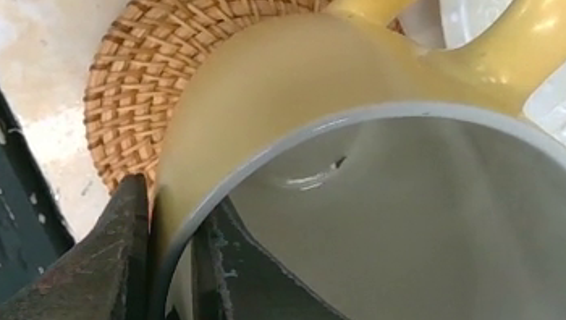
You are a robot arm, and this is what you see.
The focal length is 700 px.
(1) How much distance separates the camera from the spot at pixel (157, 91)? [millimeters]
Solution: 213 mm
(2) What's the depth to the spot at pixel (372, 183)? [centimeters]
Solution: 18.9 cm
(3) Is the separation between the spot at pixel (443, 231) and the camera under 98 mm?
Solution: nope
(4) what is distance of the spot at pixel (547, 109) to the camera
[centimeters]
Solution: 24.3 cm
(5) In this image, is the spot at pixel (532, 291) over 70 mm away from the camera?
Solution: yep
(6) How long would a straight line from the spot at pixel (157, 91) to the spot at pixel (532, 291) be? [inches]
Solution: 4.7 in
